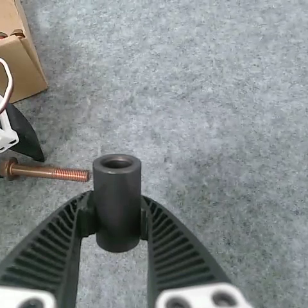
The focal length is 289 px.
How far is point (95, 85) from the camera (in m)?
0.293
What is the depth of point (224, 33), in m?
0.306
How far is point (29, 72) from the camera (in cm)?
26.8
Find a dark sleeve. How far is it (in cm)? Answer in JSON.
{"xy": [117, 192], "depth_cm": 11.6}
